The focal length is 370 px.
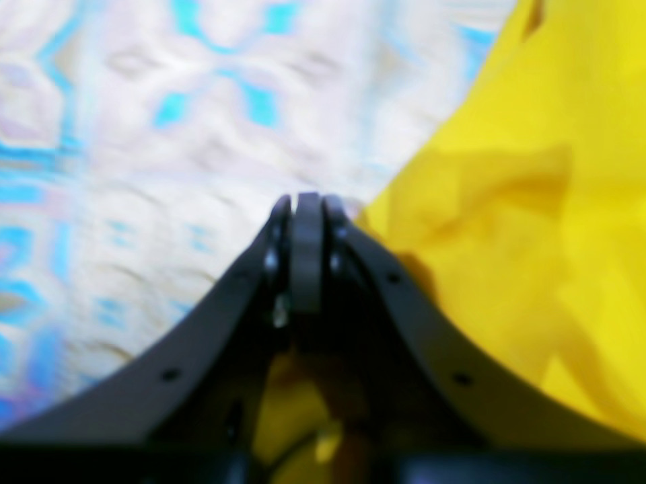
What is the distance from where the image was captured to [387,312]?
73 mm

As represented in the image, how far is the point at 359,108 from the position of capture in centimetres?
12.0

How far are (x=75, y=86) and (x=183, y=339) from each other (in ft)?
0.358

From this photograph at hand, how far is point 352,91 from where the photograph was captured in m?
0.120

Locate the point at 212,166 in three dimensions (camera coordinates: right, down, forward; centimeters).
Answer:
(-3.7, -2.5, 12.2)

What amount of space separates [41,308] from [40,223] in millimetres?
29

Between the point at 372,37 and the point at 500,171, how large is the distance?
59mm

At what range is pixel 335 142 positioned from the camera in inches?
4.74

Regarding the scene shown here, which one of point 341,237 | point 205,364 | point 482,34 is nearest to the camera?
point 205,364

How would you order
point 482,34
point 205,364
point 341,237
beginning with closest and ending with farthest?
point 205,364, point 341,237, point 482,34

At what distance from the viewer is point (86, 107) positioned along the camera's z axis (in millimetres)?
123

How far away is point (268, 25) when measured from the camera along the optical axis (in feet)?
0.396

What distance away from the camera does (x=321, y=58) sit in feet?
0.395

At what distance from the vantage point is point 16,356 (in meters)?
0.124

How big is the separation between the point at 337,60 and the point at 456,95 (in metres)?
0.040

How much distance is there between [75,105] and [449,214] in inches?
5.05

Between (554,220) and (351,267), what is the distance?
6.4 centimetres

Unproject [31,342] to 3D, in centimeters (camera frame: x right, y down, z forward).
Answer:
(-10.1, 3.5, 12.4)

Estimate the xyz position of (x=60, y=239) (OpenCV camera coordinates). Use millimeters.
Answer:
(-90, -1, 123)

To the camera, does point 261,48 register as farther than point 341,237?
Yes

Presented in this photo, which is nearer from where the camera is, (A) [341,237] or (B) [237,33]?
(A) [341,237]

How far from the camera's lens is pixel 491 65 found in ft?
0.378

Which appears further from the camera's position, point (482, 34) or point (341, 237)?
point (482, 34)
